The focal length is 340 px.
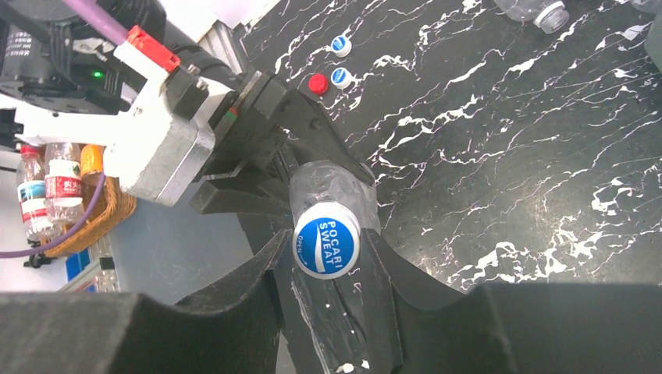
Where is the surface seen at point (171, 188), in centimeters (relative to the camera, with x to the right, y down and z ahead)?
(-7.2, -0.1, 15.3)

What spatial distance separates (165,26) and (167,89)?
0.097m

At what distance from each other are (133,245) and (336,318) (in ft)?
1.698

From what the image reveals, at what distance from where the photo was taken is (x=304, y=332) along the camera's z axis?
524 millimetres

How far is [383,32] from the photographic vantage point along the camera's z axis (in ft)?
1.729

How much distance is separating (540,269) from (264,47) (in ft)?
1.896

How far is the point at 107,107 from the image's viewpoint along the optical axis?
24.4 centimetres

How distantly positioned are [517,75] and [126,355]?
50.2 centimetres

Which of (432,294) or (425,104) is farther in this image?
(425,104)

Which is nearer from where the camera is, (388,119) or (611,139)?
(611,139)

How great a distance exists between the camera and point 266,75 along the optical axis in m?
0.189

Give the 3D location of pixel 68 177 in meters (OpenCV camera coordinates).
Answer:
(-0.555, -0.028, 0.706)

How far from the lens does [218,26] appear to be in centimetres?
71.3

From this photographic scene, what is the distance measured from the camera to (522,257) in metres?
0.402

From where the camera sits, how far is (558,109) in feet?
1.327

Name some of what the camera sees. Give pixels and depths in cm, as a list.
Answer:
- blue-and-white cap (325, 240): 14.1 cm
- red cap (318, 83): 56.0 cm

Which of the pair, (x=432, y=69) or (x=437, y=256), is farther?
(x=432, y=69)

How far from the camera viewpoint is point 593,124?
38.6 centimetres
